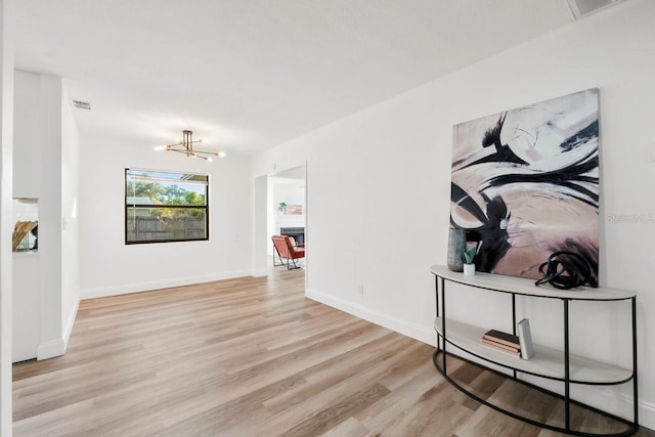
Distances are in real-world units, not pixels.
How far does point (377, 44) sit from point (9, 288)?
251 cm

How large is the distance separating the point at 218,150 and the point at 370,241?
365 centimetres

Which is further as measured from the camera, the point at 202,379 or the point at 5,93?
the point at 202,379

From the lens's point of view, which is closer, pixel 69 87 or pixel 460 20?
pixel 460 20

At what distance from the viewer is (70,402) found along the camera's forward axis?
6.57 feet

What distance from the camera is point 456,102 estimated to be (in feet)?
8.70

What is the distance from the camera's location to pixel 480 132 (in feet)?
8.04

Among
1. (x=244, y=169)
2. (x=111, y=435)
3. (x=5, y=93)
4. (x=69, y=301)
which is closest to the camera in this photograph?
(x=5, y=93)

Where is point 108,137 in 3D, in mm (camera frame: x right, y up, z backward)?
(-3432, 1270, -4602)

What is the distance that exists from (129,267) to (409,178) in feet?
15.4

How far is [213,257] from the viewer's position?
18.8 ft

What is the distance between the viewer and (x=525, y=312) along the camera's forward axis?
221 cm

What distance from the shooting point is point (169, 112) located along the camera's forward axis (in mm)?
3566

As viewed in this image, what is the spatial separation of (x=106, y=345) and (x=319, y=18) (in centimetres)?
347

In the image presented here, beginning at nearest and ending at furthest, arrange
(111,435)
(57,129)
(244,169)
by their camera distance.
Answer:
(111,435) < (57,129) < (244,169)

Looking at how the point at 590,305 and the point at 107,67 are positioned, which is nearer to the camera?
the point at 590,305

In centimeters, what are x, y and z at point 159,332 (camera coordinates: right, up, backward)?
(-185, -125, -322)

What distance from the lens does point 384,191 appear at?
3.29 meters

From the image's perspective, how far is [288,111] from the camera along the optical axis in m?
3.59

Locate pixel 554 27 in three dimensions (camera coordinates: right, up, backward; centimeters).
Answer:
(157, 133, -204)

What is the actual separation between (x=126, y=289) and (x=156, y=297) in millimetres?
648

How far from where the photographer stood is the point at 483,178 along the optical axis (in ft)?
7.89

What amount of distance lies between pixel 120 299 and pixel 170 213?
164cm
